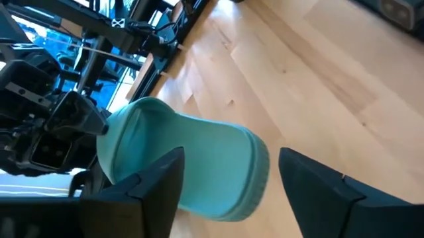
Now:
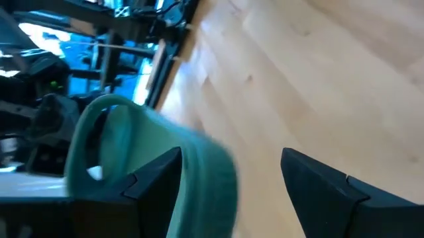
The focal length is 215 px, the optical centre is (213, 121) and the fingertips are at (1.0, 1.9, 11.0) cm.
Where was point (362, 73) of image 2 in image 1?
[325, 111]
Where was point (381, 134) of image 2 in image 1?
[337, 164]
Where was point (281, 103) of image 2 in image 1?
[257, 128]
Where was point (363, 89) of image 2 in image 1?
[325, 125]
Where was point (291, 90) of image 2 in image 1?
[267, 118]
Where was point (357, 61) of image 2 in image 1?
[322, 101]
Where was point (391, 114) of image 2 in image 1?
[346, 149]
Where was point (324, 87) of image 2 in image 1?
[295, 119]
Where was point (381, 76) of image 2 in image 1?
[340, 116]
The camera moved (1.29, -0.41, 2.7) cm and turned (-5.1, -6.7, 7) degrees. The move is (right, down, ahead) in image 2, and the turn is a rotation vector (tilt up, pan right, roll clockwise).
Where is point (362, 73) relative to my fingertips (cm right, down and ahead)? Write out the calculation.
Match in image 1: (325, 111)
Lens distortion: small
With the camera's turn undone = (325, 111) rotated by (5.1, 6.7, -7) degrees = (357, 74)
Disparity in x = 357 − 362 = -5 px, too small to triangulate
Depth ≈ 24.3 cm
Right of the camera = (x − centre x) × depth ÷ focal length = (362 − 213) × 24.3 ÷ 215 = 16.8 cm
Down from the camera = (y − centre y) × depth ÷ focal length = (73 − 121) × 24.3 ÷ 215 = -5.4 cm
Offset = (right, down, depth) − fingertips = (16.8, -5.4, 24.3) − (1.0, 1.9, 11.0) = (15.8, -7.3, 13.3) cm
If I closed now, would that point be between the fingertips? no
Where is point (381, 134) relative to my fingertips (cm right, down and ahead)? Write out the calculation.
Match in image 1: (337, 164)
Lens distortion: small
With the camera's turn undone = (337, 164) rotated by (5.1, 6.7, -7) degrees = (375, 129)
Disparity in x = 375 − 381 = -6 px, too small to triangulate
Depth ≈ 22.6 cm
Right of the camera = (x − centre x) × depth ÷ focal length = (381 − 213) × 22.6 ÷ 215 = 17.7 cm
Down from the camera = (y − centre y) × depth ÷ focal length = (134 − 121) × 22.6 ÷ 215 = 1.4 cm
Offset = (right, down, depth) − fingertips = (17.7, 1.4, 22.6) − (1.0, 1.9, 11.0) = (16.7, -0.5, 11.6) cm
If I closed now, would that point be between the fingertips? no
